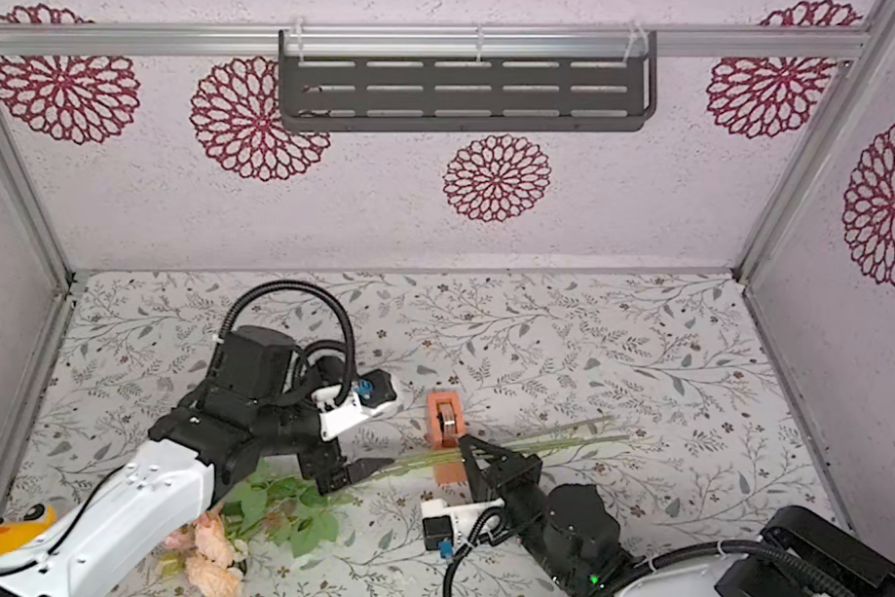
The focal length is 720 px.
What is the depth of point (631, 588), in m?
0.657
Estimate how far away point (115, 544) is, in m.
0.498
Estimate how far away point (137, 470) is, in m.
0.562
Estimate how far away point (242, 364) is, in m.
0.652
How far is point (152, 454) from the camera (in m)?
0.583
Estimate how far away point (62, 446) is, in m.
1.023
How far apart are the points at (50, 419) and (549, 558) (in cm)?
73.2
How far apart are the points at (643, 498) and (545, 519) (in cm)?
32.9
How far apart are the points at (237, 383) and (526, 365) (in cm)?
58.7
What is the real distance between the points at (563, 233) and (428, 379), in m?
0.359
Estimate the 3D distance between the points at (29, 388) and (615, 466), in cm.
90.0
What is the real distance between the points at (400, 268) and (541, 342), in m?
0.283
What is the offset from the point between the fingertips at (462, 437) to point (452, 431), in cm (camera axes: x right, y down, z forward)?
-0.1, 0.5, 10.1
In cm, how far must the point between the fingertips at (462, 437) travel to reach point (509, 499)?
11.1
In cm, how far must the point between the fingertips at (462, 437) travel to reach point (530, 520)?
14.1
